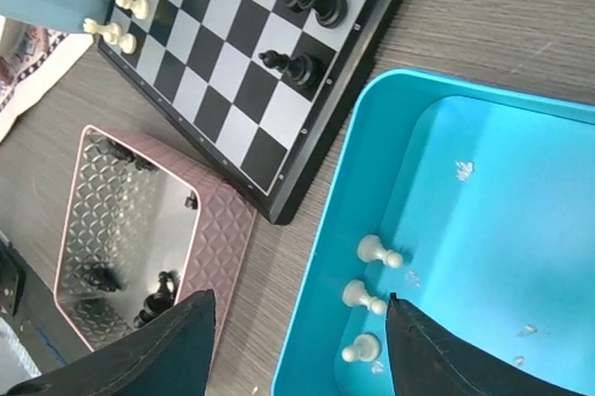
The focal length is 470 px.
If this photo were mirrored left-to-right, would the off-white chessman at pixel (111, 31) then appear to the right of the off-white pawn at pixel (371, 249)?

Yes

After a left-right flip of the image, is the off-white chessman at pixel (111, 31) to the left or right of the off-white pawn at pixel (371, 249)?

Right

Hit the blue tray at pixel (507, 195) sideways toward the farthest side edge of the frame. Which way is that, left or right?

Left

